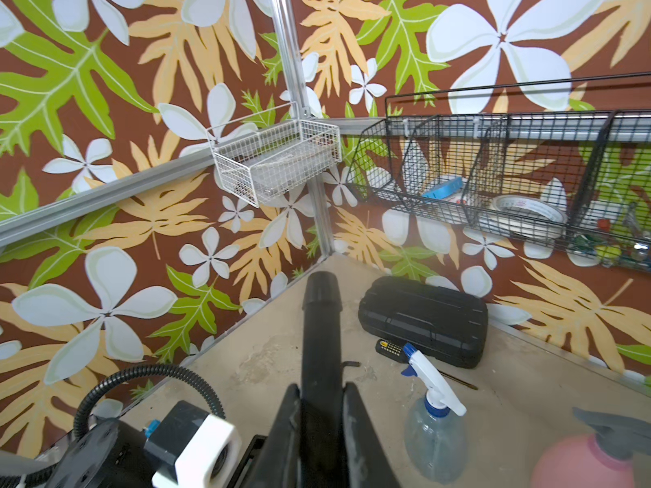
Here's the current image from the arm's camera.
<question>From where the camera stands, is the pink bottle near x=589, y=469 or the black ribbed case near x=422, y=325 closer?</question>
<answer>Looks like the pink bottle.</answer>
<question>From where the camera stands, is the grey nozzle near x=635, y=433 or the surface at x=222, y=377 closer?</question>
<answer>Looks like the grey nozzle near x=635, y=433.</answer>
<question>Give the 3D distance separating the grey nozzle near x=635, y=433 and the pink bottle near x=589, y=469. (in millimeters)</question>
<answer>Looks like 71 mm.</answer>
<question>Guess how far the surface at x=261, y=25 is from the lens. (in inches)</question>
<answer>Looks like 24.6 in.</answer>
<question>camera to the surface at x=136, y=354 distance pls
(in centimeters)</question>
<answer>It's 61.9 cm away.</answer>
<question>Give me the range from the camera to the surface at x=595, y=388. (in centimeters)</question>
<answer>It's about 46.9 cm away.</answer>
